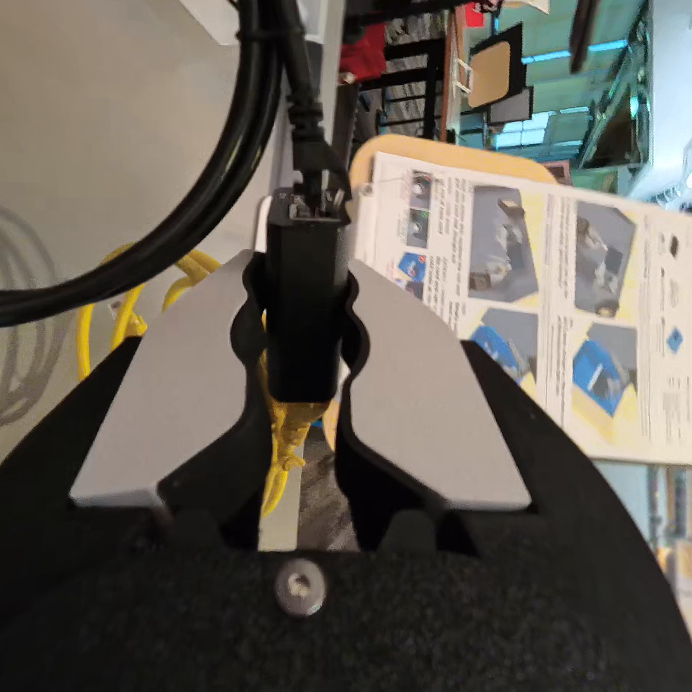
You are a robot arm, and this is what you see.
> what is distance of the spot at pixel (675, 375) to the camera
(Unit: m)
0.507
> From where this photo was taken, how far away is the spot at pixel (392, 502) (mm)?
73
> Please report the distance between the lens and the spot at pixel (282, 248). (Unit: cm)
9.8
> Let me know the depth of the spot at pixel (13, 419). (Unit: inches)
9.0
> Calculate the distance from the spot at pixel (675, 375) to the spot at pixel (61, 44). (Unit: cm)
63.7
